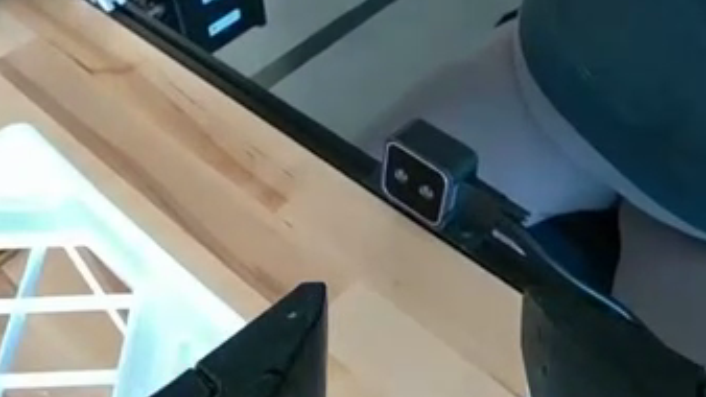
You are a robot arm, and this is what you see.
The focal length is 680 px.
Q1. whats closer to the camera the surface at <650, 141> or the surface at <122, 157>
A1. the surface at <122, 157>

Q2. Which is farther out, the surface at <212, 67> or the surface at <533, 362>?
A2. the surface at <212, 67>

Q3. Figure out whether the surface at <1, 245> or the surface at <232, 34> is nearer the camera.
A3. the surface at <1, 245>

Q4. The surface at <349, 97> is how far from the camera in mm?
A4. around 1813 millimeters

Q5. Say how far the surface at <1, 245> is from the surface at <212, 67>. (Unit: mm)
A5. around 306 millimeters

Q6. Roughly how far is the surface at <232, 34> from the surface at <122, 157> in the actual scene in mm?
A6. around 404 millimeters

